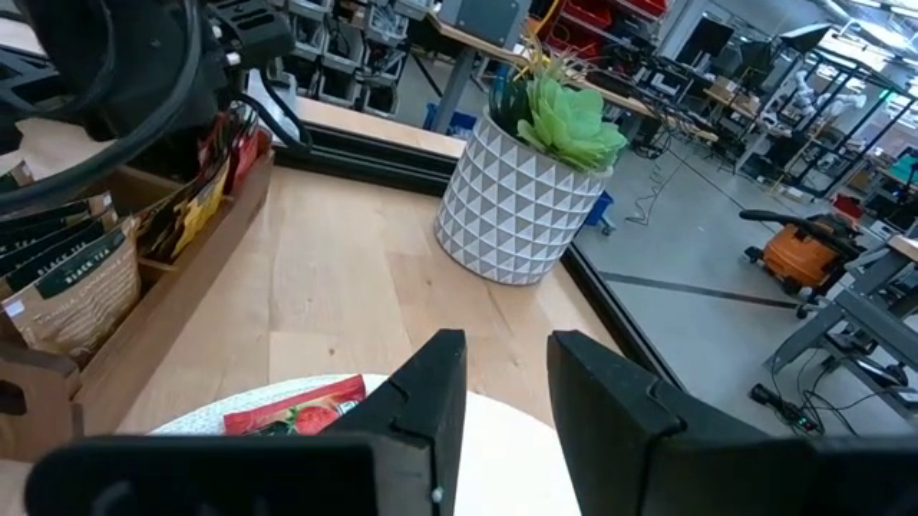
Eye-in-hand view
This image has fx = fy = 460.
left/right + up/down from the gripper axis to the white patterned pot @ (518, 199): 3.6 cm to the right, 2.9 cm down
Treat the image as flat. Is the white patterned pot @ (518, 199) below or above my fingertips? above
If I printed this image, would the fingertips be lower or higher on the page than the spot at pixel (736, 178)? lower
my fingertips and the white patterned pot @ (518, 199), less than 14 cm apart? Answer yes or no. no
